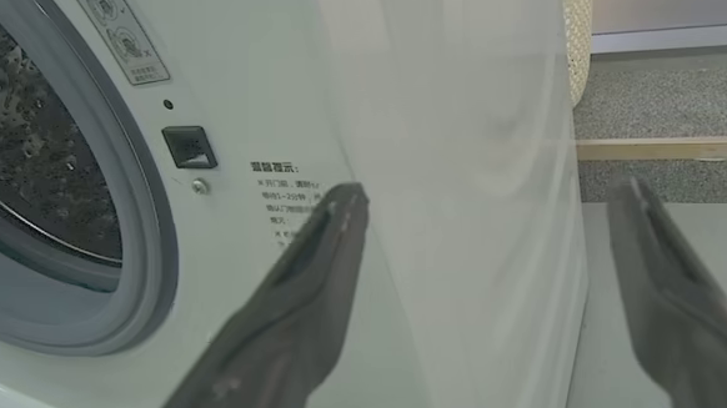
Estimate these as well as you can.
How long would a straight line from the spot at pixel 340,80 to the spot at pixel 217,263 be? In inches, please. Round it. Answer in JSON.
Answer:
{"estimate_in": 6}
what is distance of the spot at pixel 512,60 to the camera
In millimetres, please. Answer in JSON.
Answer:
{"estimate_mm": 460}
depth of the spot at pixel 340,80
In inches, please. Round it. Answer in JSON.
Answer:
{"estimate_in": 10}
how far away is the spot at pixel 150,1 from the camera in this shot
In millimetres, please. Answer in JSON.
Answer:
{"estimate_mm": 268}
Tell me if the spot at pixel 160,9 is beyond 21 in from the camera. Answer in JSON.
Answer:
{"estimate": false}
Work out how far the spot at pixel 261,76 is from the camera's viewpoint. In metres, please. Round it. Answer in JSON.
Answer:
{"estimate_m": 0.27}
